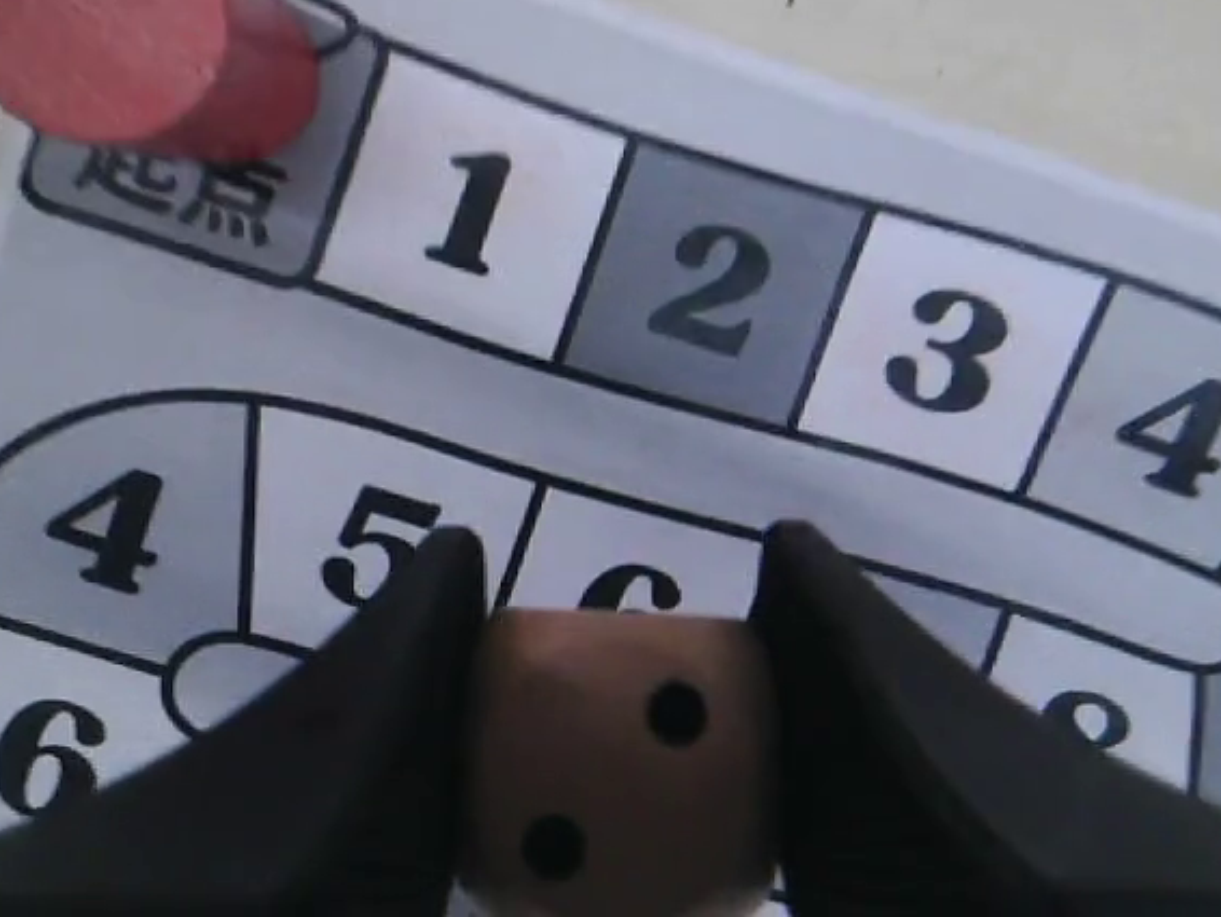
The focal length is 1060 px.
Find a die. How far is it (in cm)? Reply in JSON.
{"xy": [620, 747], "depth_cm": 10.2}
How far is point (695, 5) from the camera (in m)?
0.194
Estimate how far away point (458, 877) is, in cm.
10.4
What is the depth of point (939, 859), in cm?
6.4
